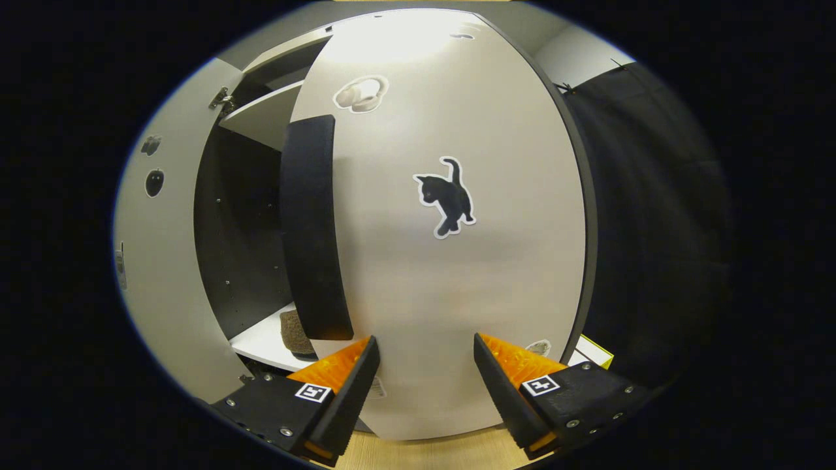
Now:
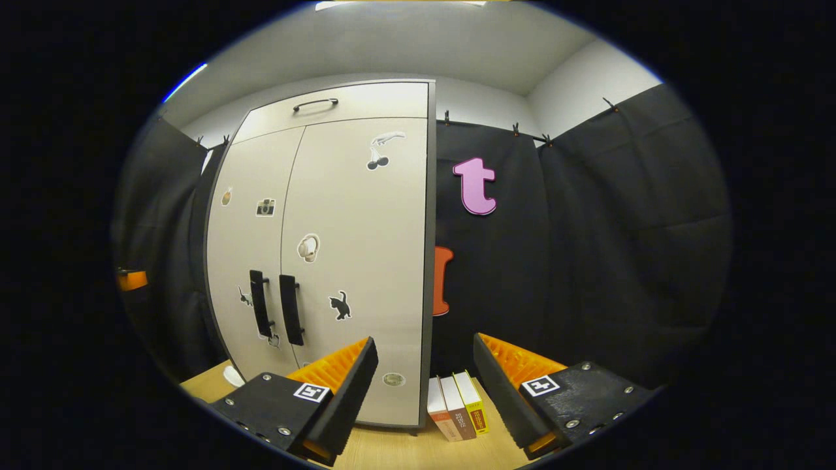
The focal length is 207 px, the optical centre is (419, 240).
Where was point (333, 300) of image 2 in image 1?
[429, 185]
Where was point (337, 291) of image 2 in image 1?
[438, 162]
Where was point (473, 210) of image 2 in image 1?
hidden
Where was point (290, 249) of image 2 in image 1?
[321, 104]
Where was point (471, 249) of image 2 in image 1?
hidden
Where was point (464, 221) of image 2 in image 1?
hidden
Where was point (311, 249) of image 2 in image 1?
[369, 95]
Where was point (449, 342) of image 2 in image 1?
hidden
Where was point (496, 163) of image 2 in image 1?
hidden
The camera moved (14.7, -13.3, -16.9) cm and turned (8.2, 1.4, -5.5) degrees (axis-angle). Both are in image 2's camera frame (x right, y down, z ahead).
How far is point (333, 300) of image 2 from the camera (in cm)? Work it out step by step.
In image 1: (429, 185)
Lens distortion: too large to triangulate
Depth by eye ≈ 30.6 cm
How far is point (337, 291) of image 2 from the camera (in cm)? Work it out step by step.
In image 1: (438, 162)
Lens distortion: too large to triangulate
Depth by eye ≈ 30.7 cm
